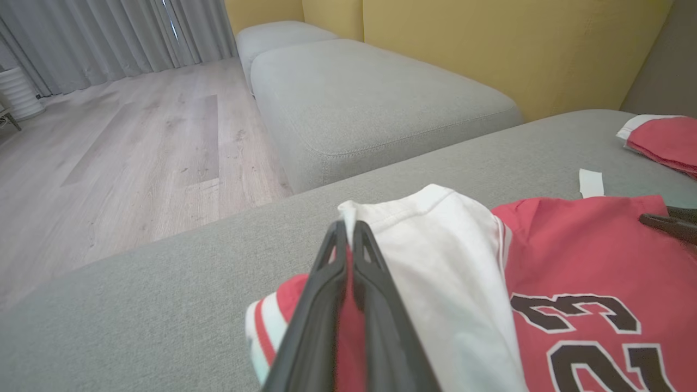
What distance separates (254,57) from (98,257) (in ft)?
3.613

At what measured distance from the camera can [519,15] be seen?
0.611 meters

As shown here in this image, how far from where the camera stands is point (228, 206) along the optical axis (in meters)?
0.937

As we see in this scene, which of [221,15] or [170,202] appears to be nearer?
[170,202]

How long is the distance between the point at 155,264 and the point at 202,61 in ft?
11.114

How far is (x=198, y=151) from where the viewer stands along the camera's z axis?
1283mm

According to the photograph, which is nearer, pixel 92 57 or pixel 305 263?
pixel 305 263

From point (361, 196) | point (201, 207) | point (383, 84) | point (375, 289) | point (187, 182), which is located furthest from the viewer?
point (187, 182)

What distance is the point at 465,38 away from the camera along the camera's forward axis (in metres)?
0.777

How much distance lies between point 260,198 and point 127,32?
2972 millimetres

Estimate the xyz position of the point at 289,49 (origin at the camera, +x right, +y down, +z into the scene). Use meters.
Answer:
(-0.255, -0.682, 1.130)

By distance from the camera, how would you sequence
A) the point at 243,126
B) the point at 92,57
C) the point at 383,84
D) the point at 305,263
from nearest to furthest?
the point at 305,263 → the point at 383,84 → the point at 243,126 → the point at 92,57

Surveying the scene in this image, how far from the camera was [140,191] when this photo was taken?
1061 millimetres

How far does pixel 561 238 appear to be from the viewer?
8.72 inches

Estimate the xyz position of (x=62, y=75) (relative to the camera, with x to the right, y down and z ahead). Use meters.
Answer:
(-2.862, -1.325, 2.474)

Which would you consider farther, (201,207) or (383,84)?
(201,207)

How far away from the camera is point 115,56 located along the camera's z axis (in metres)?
2.577

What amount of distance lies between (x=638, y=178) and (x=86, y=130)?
249.9cm

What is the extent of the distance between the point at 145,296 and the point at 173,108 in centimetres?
199.6

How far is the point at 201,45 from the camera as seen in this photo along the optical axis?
278.9cm

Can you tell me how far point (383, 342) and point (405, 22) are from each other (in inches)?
48.86

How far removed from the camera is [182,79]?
2.401 metres

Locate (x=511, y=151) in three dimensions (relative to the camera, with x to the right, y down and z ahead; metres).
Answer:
(0.241, -0.083, 0.389)
